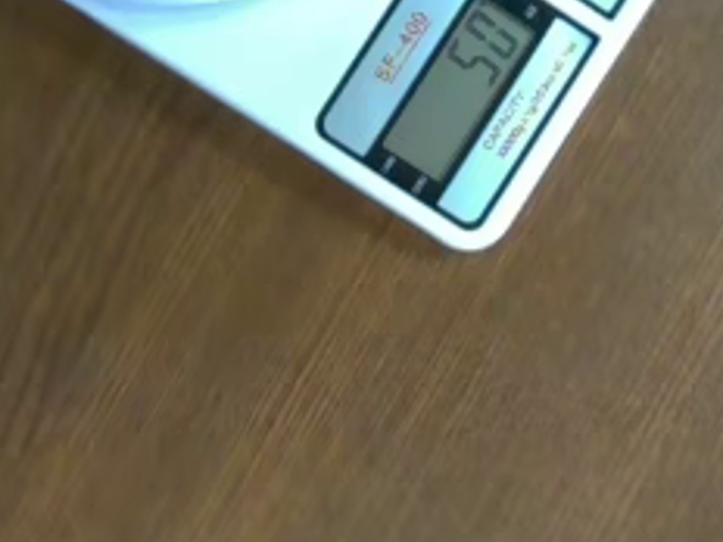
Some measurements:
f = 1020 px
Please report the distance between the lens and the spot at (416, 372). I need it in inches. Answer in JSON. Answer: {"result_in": 12.0}
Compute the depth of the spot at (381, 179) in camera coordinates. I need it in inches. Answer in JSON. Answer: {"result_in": 11.4}
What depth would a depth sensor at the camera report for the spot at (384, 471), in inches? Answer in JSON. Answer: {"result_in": 12.0}
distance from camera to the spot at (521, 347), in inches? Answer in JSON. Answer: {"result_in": 11.9}
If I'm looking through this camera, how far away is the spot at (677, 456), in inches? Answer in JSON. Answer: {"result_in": 11.7}
